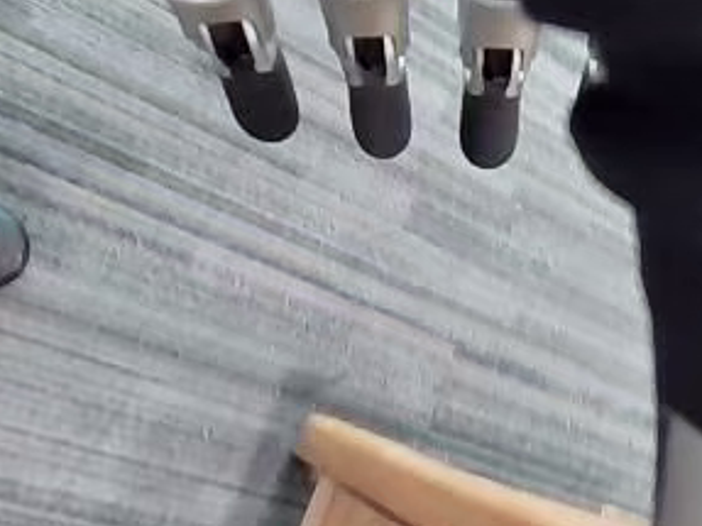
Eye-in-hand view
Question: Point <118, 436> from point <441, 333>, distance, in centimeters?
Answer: 27.8

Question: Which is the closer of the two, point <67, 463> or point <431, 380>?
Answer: point <67, 463>

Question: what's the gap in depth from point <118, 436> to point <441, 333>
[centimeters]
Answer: 10.0

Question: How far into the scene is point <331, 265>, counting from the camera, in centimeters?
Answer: 64.4

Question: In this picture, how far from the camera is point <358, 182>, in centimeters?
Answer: 65.2

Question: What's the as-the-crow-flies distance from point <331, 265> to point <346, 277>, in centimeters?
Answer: 1.7

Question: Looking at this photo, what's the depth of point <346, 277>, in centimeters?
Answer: 64.9

